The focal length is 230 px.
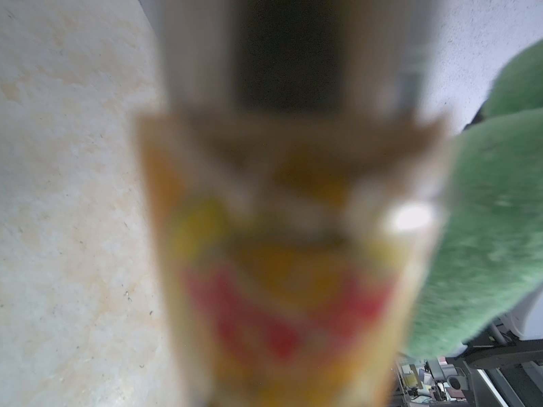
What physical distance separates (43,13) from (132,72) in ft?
0.39

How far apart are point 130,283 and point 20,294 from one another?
93 mm

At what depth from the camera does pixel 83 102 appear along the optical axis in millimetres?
281

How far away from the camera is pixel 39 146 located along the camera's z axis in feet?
0.71

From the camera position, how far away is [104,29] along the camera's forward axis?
363 millimetres

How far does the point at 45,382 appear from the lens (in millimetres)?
161

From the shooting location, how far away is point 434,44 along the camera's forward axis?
481 millimetres

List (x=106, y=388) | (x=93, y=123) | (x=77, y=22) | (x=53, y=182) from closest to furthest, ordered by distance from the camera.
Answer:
1. (x=106, y=388)
2. (x=53, y=182)
3. (x=93, y=123)
4. (x=77, y=22)

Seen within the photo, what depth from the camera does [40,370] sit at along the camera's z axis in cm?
16.1

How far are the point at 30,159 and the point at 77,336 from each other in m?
0.16

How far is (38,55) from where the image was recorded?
252mm

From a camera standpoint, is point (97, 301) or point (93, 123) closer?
point (97, 301)

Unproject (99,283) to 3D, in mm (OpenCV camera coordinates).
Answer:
(-177, 77, 221)

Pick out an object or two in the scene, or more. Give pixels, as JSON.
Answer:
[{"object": "blurred label", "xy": [279, 282]}]

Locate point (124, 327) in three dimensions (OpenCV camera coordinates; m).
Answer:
(-0.156, 0.123, 0.228)

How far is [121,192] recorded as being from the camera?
28.3 centimetres

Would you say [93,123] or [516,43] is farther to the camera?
[516,43]

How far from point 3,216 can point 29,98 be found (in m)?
0.12
